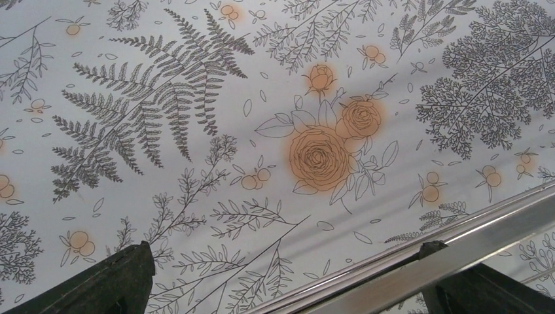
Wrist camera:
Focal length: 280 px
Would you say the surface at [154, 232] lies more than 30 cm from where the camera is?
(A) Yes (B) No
(B)
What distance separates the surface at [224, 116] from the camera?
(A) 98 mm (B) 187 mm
(B)
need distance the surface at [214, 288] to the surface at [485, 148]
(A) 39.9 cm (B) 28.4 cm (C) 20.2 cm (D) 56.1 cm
(C)
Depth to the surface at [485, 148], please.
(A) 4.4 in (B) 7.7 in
(B)
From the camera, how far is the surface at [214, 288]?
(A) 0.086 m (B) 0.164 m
(B)
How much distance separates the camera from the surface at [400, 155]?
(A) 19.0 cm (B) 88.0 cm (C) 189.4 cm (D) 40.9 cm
(A)
